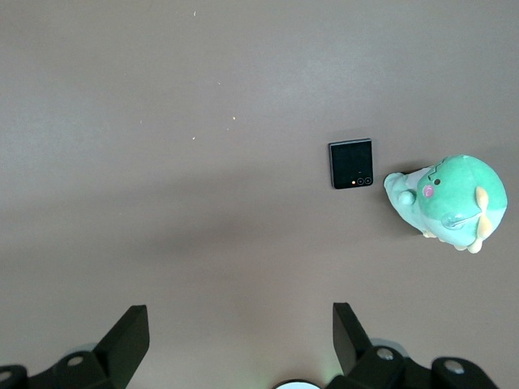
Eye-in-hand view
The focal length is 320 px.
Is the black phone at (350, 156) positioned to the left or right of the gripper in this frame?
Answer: The black phone at (350, 156)? right.
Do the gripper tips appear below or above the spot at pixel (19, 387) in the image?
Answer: The gripper tips appear above the spot at pixel (19, 387) in the image.
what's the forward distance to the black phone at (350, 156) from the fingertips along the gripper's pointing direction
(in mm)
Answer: Around 394 mm to go.
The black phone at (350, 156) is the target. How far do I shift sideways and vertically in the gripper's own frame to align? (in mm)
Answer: It's 170 mm to the right and 84 mm up.
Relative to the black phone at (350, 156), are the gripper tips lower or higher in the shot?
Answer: The gripper tips are lower in the shot.
